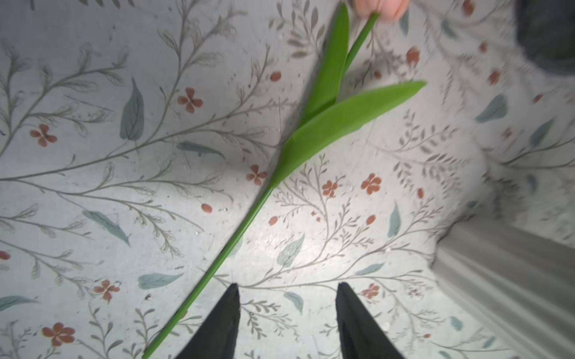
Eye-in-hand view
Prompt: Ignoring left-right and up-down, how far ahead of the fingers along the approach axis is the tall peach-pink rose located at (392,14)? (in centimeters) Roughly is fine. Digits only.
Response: 10

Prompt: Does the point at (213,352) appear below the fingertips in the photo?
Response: Yep.

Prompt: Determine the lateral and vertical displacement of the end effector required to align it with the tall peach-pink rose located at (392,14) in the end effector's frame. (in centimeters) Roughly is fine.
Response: right 7, then up 12

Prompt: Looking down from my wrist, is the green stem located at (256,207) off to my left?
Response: Yep.

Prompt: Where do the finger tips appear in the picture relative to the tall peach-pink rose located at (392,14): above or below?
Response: Below.

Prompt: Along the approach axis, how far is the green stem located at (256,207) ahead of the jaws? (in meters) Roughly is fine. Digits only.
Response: 0.06

